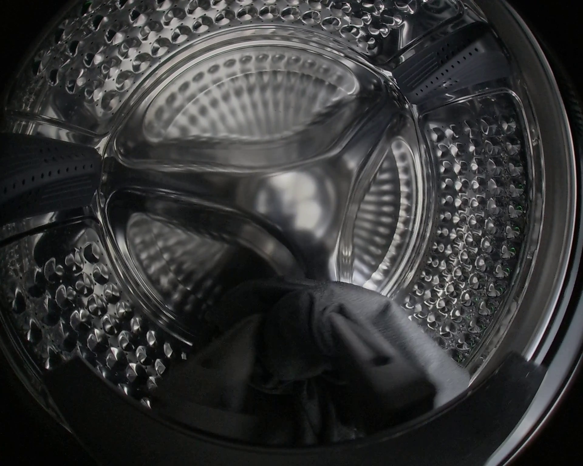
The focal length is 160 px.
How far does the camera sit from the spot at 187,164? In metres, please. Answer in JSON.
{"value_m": 0.136}
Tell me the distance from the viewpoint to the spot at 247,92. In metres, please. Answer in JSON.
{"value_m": 0.138}
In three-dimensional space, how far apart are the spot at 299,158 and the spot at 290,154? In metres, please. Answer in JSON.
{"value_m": 0.010}
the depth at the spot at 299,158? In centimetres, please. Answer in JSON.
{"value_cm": 15.1}
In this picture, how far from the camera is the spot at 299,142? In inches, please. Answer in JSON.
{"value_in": 5.9}
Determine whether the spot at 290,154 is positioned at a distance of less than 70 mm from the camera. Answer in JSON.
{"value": false}
